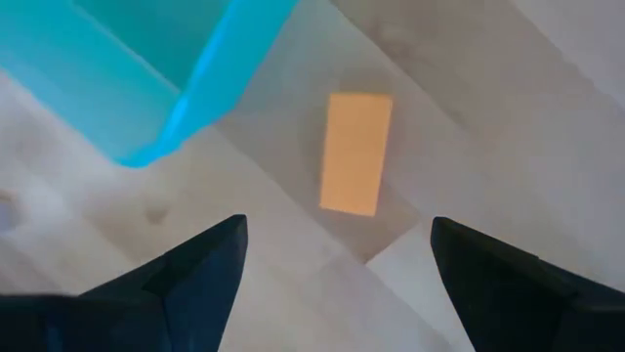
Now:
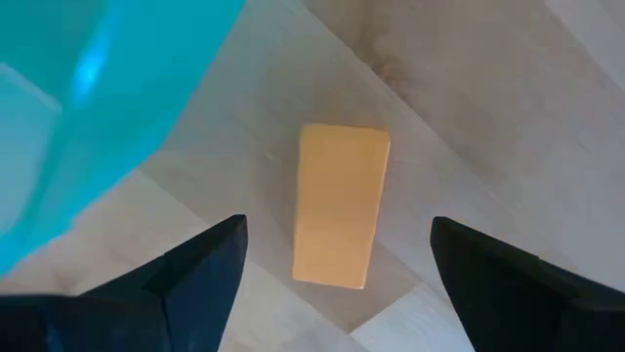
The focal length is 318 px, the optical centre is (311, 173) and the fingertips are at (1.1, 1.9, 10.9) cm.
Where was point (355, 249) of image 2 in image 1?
[367, 183]
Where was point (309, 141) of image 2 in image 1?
[333, 106]
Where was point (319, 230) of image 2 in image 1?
[340, 167]
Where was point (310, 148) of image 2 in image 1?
[334, 111]
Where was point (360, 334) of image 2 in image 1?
[374, 265]
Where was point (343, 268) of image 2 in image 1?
[358, 197]
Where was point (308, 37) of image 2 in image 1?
[336, 29]
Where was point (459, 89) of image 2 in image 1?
[447, 63]
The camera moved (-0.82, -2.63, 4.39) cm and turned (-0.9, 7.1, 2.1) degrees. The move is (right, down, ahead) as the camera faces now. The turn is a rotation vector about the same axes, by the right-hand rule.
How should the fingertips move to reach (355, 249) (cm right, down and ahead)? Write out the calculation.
Match in image 1: (367, 183)
Lens distortion: small
With the camera's turn undone = (367, 183) rotated by (0.9, -7.1, -2.1) degrees = (327, 177)
Shift in y = 177 - 249 = -72 px
Pixels from centre = 177 - 173 = 4 px
Depth = (focal length · move down - pixels from centre · move ahead) / shift = (318 · (-2.63) - 4 · 4.39) / (-72) = (-836.34 - 17.56) / (-72) = -853.9 / (-72) = 11.9 cm
Right of the camera = (x - centre x) · depth / focal length = (355 - 311) · 11.9 / 318 = 1.6 cm
Down from the camera = (y - centre y) · depth / focal length = (249 - 173) · 11.9 / 318 = 2.8 cm
Offset = (right, down, depth) - fingertips = (1.6, 2.8, 11.9) - (1.1, 1.9, 10.9) = (0.5, 0.9, 1.0) cm
Between the fingers? maybe
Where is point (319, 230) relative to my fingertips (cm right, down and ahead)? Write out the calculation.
Match in image 1: (340, 167)
Lens distortion: small
With the camera's turn undone = (340, 167) rotated by (0.9, -7.1, -2.1) degrees = (300, 162)
Shift in y = 162 - 230 = -68 px
Pixels from centre = 162 - 173 = -11 px
Depth = (focal length · move down - pixels from centre · move ahead) / shift = (318 · (-2.63) - (-11) · 4.39) / (-68) = (-836.34 - (-48.29)) / (-68) = -788.05 / (-68) = 11.6 cm
Right of the camera = (x - centre x) · depth / focal length = (319 - 311) · 11.6 / 318 = 0.3 cm
Down from the camera = (y - centre y) · depth / focal length = (230 - 173) · 11.6 / 318 = 2.1 cm
Offset = (right, down, depth) - fingertips = (0.3, 2.1, 11.6) - (1.1, 1.9, 10.9) = (-0.8, 0.2, 0.7) cm
Between the fingers? maybe
